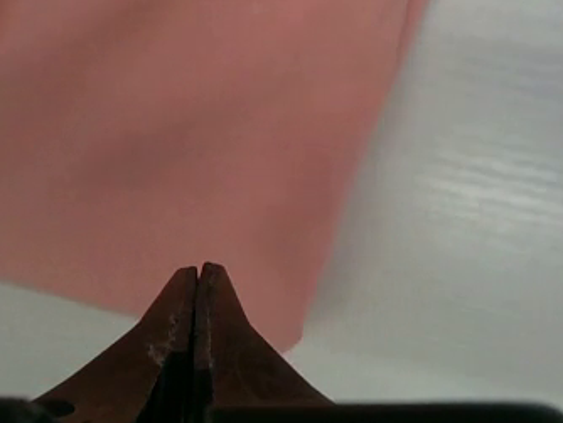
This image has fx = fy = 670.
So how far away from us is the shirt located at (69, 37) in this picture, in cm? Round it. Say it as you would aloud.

nineteen centimetres

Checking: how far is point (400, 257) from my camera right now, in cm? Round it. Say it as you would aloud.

twenty-one centimetres

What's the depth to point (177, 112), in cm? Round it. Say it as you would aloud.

nineteen centimetres

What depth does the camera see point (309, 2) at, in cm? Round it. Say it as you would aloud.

eighteen centimetres

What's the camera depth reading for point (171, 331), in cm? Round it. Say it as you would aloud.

ten centimetres

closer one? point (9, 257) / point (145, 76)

point (145, 76)

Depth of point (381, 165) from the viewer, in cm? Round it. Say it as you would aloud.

twenty centimetres

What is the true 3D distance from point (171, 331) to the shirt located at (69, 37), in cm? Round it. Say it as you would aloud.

twelve centimetres

